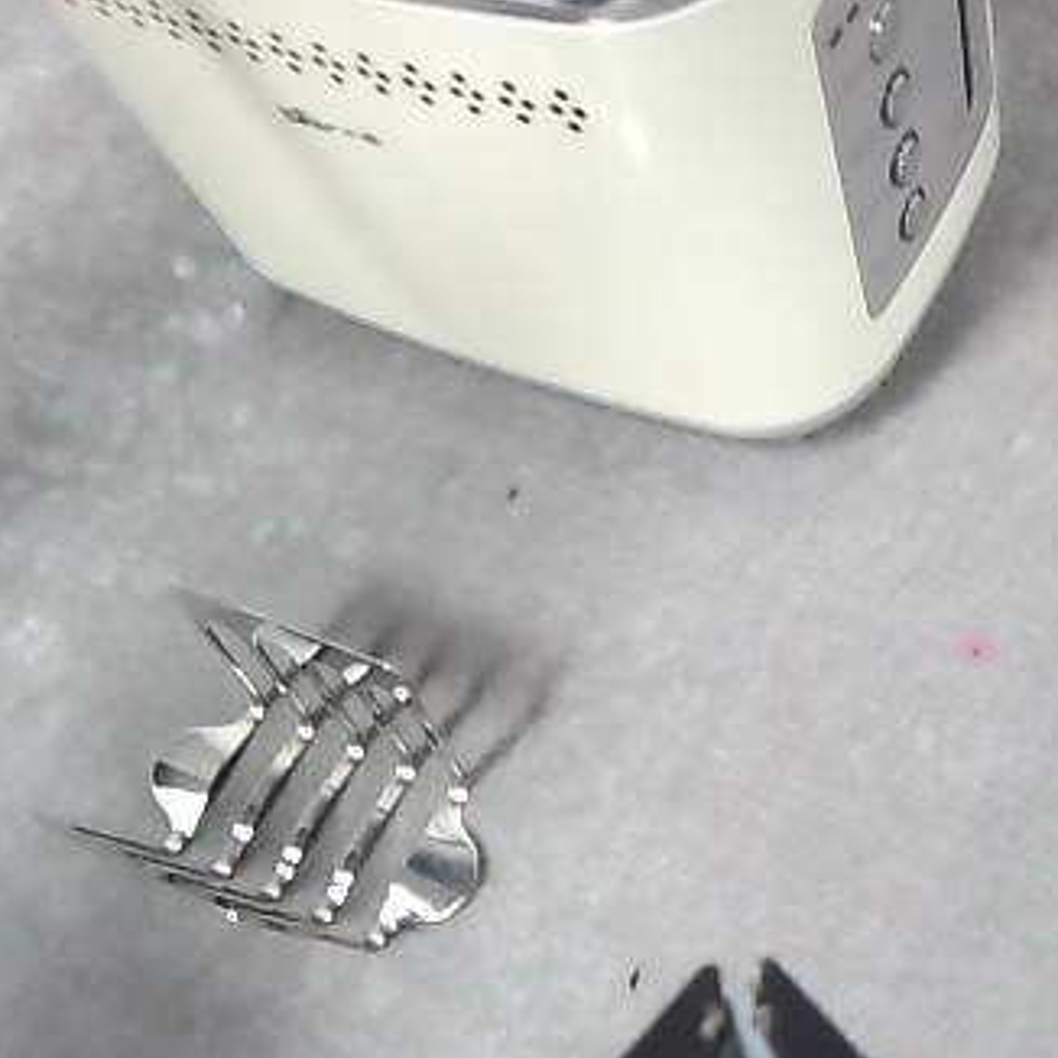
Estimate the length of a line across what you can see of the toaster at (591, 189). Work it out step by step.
Real size: about 23.9 cm
Opposite edges: (193, 189), (984, 189)
Size in pixels = 984 - 193 = 791 px
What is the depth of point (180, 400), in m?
0.509
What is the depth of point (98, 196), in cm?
55.6
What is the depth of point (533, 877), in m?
0.416
